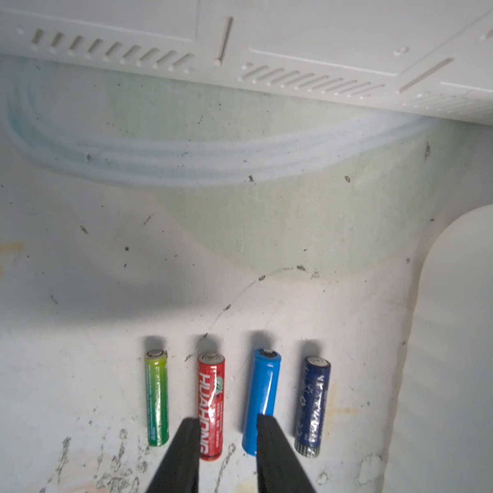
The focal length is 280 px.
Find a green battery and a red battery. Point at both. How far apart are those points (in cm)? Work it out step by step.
Green battery: at (155, 358), depth ~ 12.9 cm
Red battery: at (210, 360), depth ~ 13.2 cm
Offset across the image ~ 2.5 cm
Depth offset = 13.2 - 12.9 = 0.3 cm
Straight-line distance = sqrt(offset across the image**2 + depth offset**2) = sqrt(2.5**2 + 0.3**2) = 2.5 cm
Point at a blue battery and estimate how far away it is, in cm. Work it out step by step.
Position in the image: (265, 356)
Opposite edges: (253, 455), (268, 349)
Size in pixels = sqrt((268 - 253)**2 + (455 - 349)**2) = 107 px
Actual size ~ 5.1 cm
Depth = focal length * actual size / size in pixels = 280 * 5.1 / 107 = 13.3 cm
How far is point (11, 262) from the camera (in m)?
0.121
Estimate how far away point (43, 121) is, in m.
0.115
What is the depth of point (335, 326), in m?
0.150
